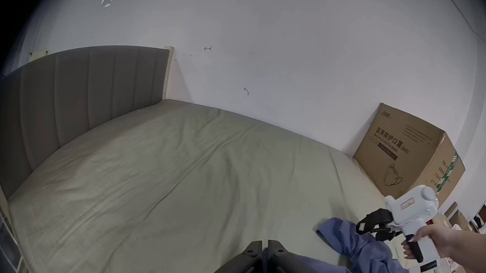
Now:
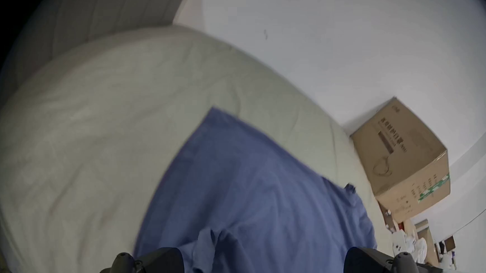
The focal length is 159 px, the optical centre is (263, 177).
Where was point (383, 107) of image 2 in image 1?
[375, 117]
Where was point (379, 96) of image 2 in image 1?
[367, 108]
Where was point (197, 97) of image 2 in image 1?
[199, 176]
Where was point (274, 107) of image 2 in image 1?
[270, 162]
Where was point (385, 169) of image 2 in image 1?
[394, 177]
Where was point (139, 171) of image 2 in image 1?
[165, 252]
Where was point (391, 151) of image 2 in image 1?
[395, 157]
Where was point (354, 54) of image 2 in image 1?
[329, 79]
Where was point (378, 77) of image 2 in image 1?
[358, 91]
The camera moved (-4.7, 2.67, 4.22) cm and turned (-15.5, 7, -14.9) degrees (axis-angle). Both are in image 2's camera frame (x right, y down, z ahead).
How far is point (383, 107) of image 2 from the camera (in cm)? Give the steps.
In image 1: (375, 117)
Lens distortion: too large to triangulate
Depth by eye ≈ 88.4 cm
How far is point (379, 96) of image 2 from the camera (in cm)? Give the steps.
In image 1: (367, 108)
Lens distortion: too large to triangulate
Depth by eye ≈ 84.3 cm
